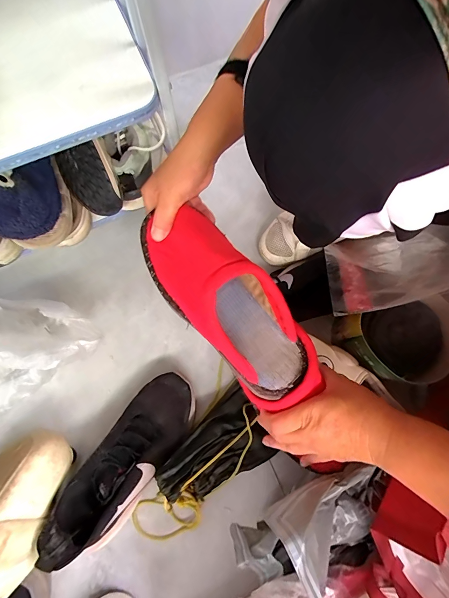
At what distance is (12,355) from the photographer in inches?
15.03

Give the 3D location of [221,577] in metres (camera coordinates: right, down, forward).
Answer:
(-0.004, 0.394, 0.442)

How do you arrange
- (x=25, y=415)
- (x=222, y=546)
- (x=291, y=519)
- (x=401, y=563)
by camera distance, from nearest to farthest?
1. (x=291, y=519)
2. (x=401, y=563)
3. (x=222, y=546)
4. (x=25, y=415)

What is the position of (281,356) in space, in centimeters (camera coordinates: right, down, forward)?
(6.4, 6.4, 34.8)

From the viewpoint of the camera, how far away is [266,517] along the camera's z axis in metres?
0.338

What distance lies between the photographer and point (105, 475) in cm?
42.4

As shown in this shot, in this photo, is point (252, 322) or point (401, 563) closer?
point (252, 322)

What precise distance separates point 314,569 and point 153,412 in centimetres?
26.7

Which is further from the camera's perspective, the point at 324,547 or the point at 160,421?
the point at 160,421

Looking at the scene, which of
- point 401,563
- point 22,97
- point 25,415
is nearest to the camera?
point 22,97

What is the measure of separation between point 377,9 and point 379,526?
0.455 metres

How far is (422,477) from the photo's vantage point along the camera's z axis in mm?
247

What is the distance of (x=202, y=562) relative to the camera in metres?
0.452

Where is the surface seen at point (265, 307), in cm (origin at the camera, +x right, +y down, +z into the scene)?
(4.5, 0.9, 34.6)

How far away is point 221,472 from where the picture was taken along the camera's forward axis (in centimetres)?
45.9

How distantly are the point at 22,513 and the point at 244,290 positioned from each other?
38.1cm

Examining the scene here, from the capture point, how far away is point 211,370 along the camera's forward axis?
0.527 metres

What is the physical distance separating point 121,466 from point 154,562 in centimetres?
15.8

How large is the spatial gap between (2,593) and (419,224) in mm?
573

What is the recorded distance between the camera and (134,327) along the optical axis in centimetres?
54.1

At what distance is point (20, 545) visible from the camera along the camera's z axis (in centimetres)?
37.0

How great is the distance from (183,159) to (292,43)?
0.162m
